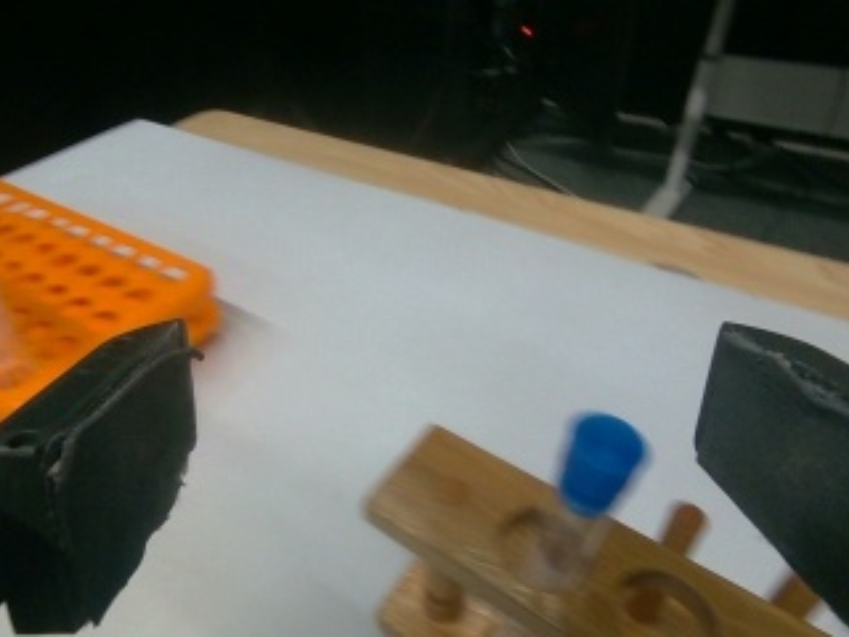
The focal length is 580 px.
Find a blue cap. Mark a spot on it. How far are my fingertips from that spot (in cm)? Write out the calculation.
Where the fingertips would meet: pixel (431, 351), depth: about 11.2 cm
Blue cap: pixel (608, 447), depth: about 11.9 cm
Forward = object depth - fingertip depth = 11.9 - 11.2 = 0.7 cm
Right of the fingertips: about 3.7 cm
Down from the fingertips: about 2.0 cm
Distance = sqrt(forward^2 + right^2 + down^2) = sqrt(0.7^2 + 3.7^2 + 2.0^2) = 4.3 cm
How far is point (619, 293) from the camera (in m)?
0.353
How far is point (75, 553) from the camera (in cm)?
6.3
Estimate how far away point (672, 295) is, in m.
0.349
